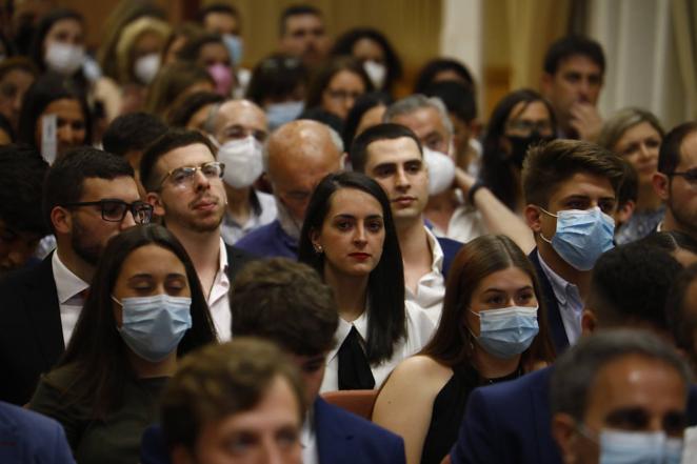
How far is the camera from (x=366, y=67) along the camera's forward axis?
68.8 feet

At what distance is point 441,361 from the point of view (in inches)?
399

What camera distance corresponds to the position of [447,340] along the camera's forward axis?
10164 millimetres

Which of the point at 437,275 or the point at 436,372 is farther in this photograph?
the point at 437,275

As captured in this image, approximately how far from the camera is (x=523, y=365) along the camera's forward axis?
33.8 ft

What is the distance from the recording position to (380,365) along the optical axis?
11148mm

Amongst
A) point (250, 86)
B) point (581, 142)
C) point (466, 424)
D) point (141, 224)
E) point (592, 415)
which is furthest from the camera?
point (250, 86)

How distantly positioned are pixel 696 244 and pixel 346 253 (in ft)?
6.22

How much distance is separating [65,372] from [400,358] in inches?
83.1

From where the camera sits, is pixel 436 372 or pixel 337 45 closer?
pixel 436 372

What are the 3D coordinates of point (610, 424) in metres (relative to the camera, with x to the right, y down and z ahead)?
(0.59, 0.43, 7.04)

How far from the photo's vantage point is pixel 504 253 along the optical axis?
33.3 ft

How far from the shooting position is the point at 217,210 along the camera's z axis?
12.2 meters

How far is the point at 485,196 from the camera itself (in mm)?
14953

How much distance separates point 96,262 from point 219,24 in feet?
41.1

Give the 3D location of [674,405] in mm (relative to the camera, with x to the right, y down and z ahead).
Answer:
(735, 392, 7062)

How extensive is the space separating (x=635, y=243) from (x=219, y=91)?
1068 cm

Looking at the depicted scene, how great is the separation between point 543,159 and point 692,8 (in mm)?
7190

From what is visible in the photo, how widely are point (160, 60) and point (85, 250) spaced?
9869 mm

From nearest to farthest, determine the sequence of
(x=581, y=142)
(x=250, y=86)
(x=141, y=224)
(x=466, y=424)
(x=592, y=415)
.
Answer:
(x=592, y=415) < (x=466, y=424) < (x=141, y=224) < (x=581, y=142) < (x=250, y=86)

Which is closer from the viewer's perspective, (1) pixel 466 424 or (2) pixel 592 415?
(2) pixel 592 415

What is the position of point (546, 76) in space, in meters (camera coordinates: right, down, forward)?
(1.17, -0.92, 18.45)

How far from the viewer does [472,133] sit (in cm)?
1756
